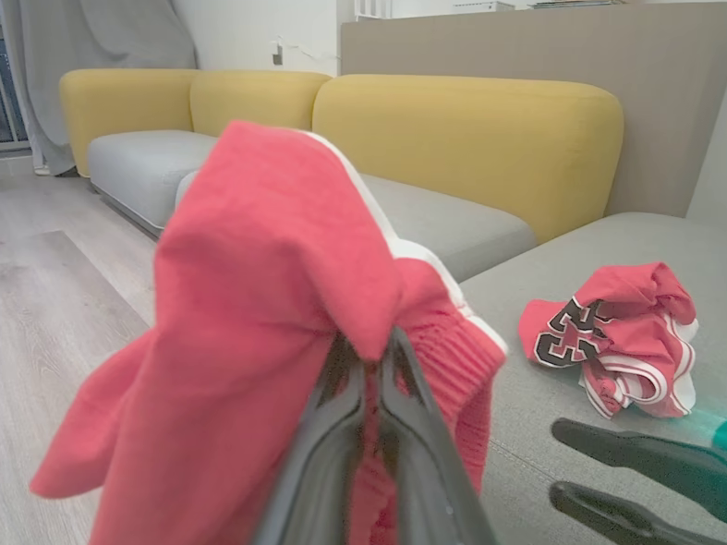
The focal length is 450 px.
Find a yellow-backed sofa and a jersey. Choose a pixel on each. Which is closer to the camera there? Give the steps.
Yellow-backed sofa: at (461, 132), depth ~ 138.8 cm
Jersey: at (611, 334), depth ~ 46.2 cm
Compare the depths: 46.2 < 138.8
Closer to the camera: jersey
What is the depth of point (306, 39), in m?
2.27
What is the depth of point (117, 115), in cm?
242.2
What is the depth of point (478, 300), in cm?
70.2
